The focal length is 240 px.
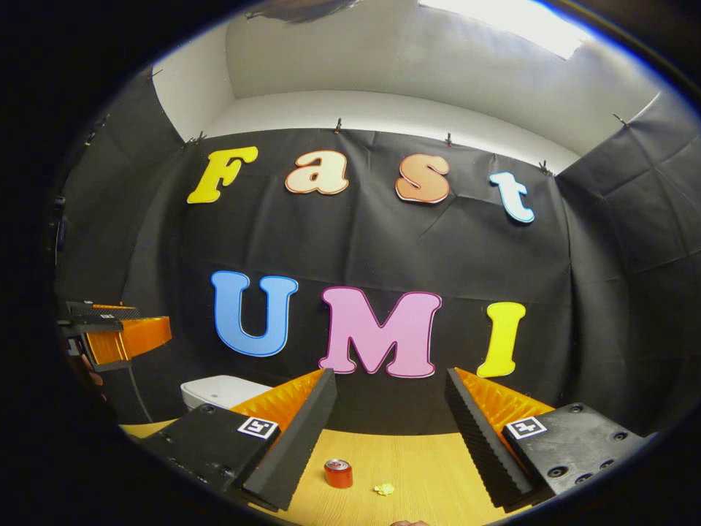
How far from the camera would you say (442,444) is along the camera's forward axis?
0.522 m

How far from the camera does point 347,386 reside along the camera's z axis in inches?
23.81

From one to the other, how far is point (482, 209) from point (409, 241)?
31.7cm

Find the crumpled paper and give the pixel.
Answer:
[384, 489]

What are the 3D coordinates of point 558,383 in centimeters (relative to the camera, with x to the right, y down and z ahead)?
(76.6, 52.6, 50.3)

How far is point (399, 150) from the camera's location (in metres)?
0.831

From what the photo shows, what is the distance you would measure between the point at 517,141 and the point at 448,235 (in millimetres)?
1539

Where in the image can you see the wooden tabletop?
[426, 468]

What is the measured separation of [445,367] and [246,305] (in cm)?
63.5

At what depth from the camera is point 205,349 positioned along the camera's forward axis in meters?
0.653

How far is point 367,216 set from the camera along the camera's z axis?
70.5 centimetres

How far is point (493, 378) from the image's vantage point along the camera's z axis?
55.4 cm

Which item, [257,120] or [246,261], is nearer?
[246,261]

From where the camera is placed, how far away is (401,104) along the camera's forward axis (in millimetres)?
1380

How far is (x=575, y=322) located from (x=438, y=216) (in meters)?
0.718

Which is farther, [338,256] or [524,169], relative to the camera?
[524,169]

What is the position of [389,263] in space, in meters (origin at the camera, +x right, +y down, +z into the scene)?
(0.110, 0.001, 0.660)

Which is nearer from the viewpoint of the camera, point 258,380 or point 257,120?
point 258,380

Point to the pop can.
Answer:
(338, 474)

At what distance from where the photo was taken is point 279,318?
0.650 meters
